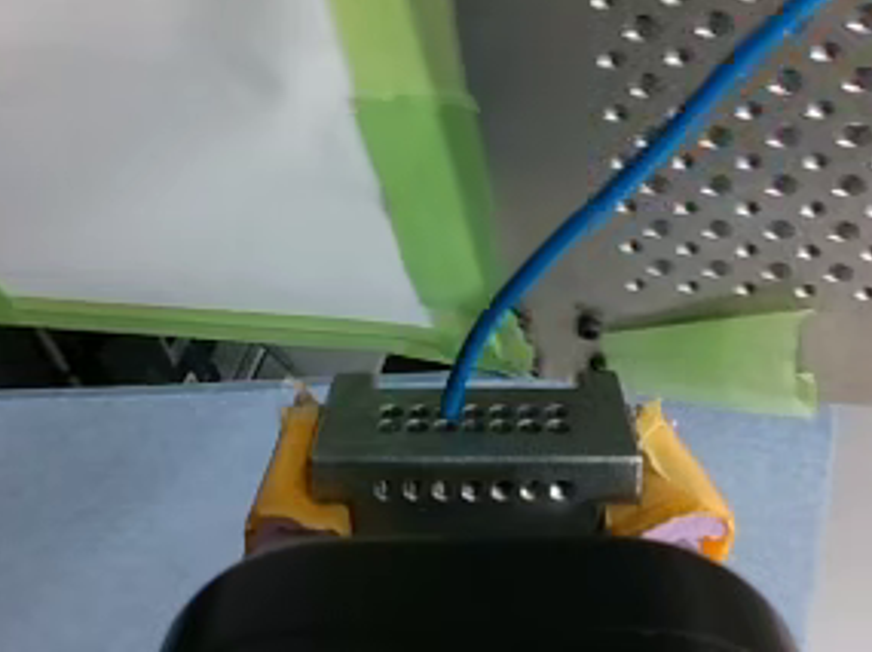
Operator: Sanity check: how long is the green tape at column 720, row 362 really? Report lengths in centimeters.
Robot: Roughly 7.5 centimeters
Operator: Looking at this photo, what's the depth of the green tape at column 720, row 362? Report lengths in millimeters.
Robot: Roughly 361 millimeters
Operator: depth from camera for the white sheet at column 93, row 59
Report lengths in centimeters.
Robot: Roughly 34.2 centimeters
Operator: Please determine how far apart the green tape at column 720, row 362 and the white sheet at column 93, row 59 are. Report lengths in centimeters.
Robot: Roughly 26.4 centimeters
